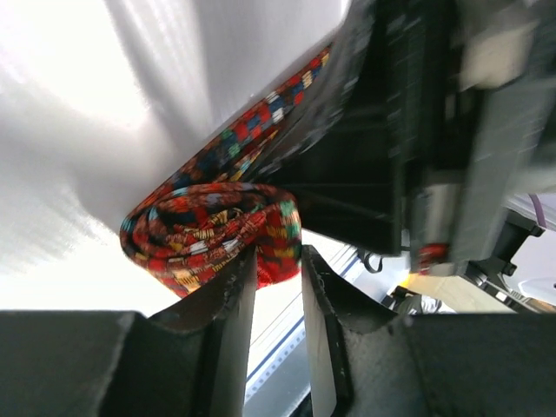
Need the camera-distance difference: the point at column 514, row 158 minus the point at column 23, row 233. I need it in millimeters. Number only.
-34
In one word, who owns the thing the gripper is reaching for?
Unknown
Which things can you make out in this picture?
Gripper fingers, patterned cloth, a white surface, black equipment and cables
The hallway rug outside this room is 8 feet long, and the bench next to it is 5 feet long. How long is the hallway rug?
8 feet long
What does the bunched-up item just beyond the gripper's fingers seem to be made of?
It seems to be made of patterned fabric.
